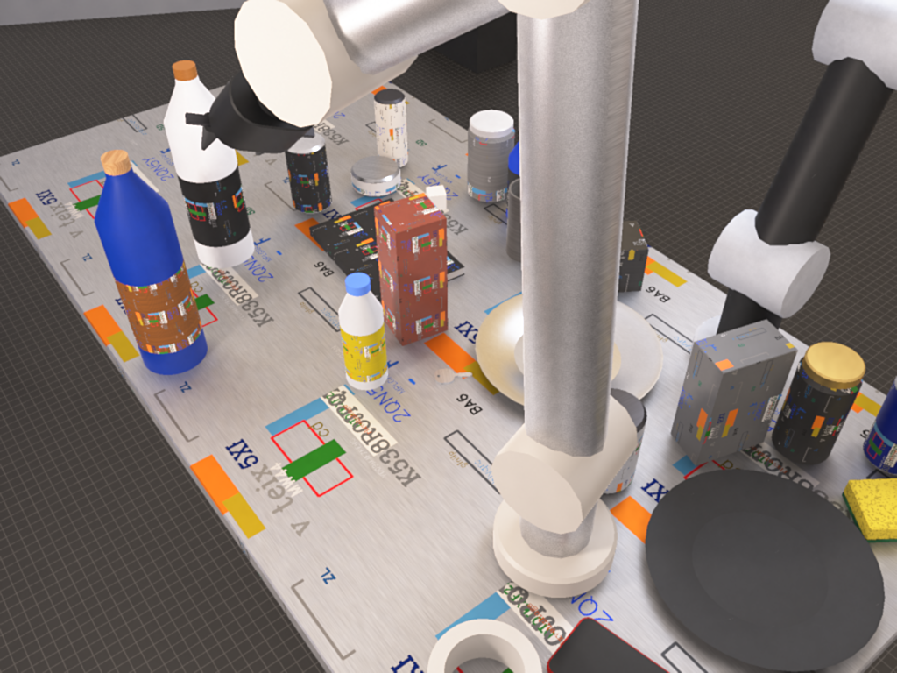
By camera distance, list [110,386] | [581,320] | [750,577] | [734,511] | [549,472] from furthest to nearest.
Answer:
1. [110,386]
2. [734,511]
3. [750,577]
4. [549,472]
5. [581,320]

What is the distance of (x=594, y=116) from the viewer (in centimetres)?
57.2

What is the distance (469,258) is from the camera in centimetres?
133.6

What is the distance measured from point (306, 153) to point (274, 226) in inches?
5.37

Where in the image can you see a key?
[448, 376]

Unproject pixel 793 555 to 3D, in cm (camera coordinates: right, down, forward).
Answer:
(37.9, 24.0, 93.6)

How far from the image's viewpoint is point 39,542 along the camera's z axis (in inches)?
73.01

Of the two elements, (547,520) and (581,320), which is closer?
(581,320)

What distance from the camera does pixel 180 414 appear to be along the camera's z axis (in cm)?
110.0

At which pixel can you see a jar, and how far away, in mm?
(489, 155), 1381 mm

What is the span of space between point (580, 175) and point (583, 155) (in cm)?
1.6

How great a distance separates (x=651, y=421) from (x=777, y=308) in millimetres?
208

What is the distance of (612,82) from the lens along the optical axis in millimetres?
562

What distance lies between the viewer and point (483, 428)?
1.080m

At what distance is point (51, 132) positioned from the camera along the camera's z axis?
3.161m

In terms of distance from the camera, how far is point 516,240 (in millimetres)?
1306

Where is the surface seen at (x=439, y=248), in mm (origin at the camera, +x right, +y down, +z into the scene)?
(-12, -115, 1109)

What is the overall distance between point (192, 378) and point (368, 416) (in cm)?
25.3

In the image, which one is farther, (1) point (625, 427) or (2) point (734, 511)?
(2) point (734, 511)
